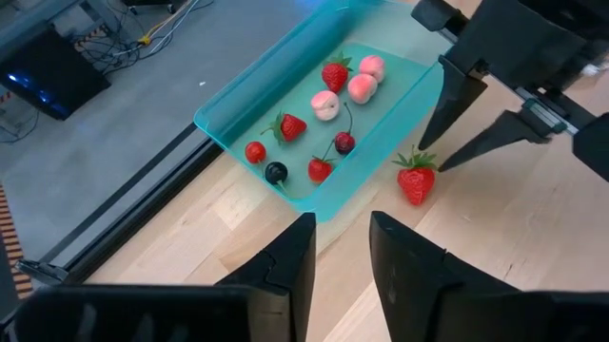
[request] From the camera's point of view, which is nearer: the point at [421, 133] or the point at [154, 80]?
a. the point at [421, 133] b. the point at [154, 80]
[reply] a
[request] If I'm looking through this camera, how far away is the point at [189, 41]?
a. 2.33 meters b. 0.50 meters c. 5.06 meters d. 1.08 meters
[reply] a
[request] depth of the point at [249, 277]
a. 0.17 meters b. 0.09 meters c. 0.12 meters d. 0.06 meters
[reply] d
[request] Which one is deeper in the image, the point at [97, 173] or the point at [108, 78]?
a. the point at [108, 78] b. the point at [97, 173]
[reply] a
[request] how far away is the point at [258, 105] from the camera in this shot
a. 1.59 meters b. 0.79 meters c. 0.19 meters d. 0.39 meters
[reply] d
[request] Give an estimate of the distance between the point at [189, 41] and the point at [154, 80].
a. 0.42 meters b. 0.62 meters
[reply] a
